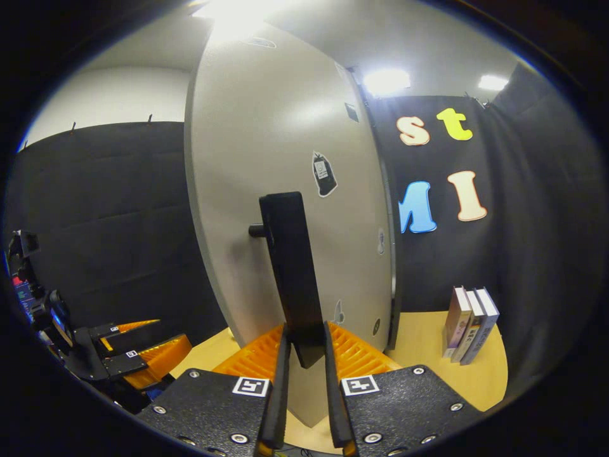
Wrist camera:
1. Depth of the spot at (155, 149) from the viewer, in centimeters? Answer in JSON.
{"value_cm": 59.5}
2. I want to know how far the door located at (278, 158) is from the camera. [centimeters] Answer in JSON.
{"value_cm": 16.0}
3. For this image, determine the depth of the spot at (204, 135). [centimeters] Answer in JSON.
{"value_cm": 10.3}
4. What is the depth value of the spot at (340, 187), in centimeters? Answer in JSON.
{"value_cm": 24.7}
